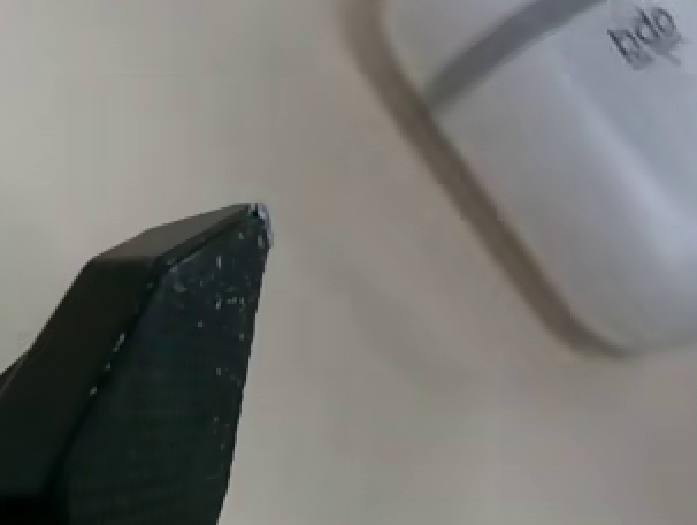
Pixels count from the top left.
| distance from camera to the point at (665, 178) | 18.0 cm. |
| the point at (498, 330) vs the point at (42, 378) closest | The point at (42, 378). |
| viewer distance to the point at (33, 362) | 7.1 cm. |
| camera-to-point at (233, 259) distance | 9.3 cm. |
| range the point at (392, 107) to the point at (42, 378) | 13.6 cm. |
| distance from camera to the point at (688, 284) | 18.5 cm. |
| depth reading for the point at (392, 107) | 19.5 cm. |
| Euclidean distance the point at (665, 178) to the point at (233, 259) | 11.8 cm. |
